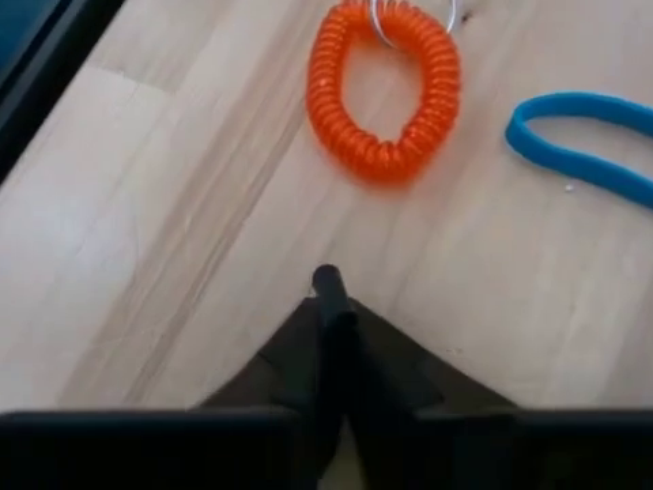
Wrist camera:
The distance from the camera to pixel (332,109) is 12cm.
The distance from the camera to pixel (606,362) is 10cm.
Along the camera's viewing axis, pixel (440,129) is 11cm out.
Of the two, pixel (75,198) and pixel (499,149), the farther is pixel (75,198).
